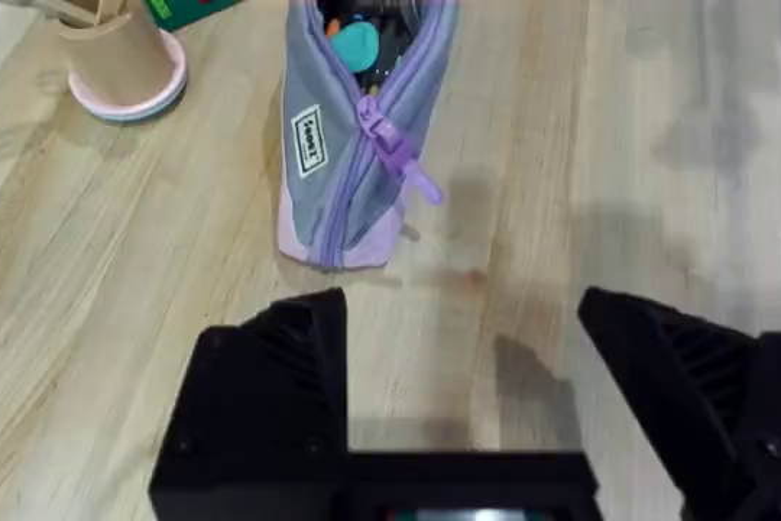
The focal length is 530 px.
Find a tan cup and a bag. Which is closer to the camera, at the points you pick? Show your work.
Tan cup: pixel (122, 64), depth ≈ 32.6 cm
Bag: pixel (353, 135), depth ≈ 25.8 cm
Depths: 25.8 < 32.6
Answer: bag
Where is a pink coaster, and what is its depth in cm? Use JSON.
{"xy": [112, 113], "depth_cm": 35.0}
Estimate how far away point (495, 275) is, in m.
0.325
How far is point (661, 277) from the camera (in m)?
0.326
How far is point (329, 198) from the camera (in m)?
0.274
